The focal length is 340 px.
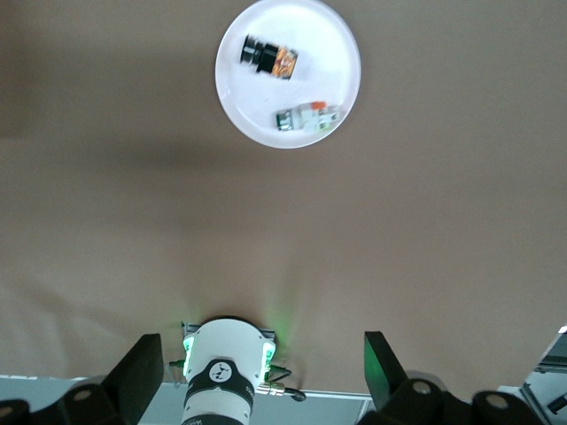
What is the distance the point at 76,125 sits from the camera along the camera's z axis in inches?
19.18

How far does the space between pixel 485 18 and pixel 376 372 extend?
467 mm

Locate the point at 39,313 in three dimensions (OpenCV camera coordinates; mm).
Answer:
(-492, 200, 678)

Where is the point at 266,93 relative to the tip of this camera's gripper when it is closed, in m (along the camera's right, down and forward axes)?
(-0.015, -0.221, 0.295)

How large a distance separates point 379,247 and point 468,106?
25.5 centimetres

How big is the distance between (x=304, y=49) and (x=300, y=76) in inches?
1.31

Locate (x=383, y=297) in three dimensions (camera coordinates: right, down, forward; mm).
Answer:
(184, 157, 647)

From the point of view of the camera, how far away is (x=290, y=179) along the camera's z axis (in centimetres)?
52.7

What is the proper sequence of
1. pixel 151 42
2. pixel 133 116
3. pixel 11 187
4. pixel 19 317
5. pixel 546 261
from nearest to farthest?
1. pixel 151 42
2. pixel 133 116
3. pixel 11 187
4. pixel 546 261
5. pixel 19 317

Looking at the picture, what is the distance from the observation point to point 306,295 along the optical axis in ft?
2.121

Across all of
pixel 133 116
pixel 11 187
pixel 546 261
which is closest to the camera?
pixel 133 116

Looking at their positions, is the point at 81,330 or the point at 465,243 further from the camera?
the point at 81,330

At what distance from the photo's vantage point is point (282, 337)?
0.705 m

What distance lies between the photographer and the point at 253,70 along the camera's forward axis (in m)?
0.444

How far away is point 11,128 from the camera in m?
0.490

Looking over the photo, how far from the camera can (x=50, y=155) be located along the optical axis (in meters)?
0.509

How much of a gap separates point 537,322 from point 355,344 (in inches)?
14.26

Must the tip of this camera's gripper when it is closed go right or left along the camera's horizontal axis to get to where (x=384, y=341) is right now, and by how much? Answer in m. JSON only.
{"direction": "right", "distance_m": 0.050}

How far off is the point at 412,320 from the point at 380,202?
285 mm

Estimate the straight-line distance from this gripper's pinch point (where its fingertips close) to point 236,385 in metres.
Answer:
0.478

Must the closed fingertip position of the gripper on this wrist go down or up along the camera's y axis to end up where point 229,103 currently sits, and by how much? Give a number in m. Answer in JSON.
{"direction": "up", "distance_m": 0.209}

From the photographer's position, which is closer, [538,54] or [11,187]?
[538,54]

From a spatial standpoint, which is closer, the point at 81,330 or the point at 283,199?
the point at 283,199

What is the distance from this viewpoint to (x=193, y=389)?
0.575m

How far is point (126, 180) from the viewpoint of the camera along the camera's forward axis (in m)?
0.530

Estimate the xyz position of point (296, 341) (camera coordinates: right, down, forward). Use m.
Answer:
(0.022, 0.265, 0.711)

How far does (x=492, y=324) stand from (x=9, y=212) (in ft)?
2.974
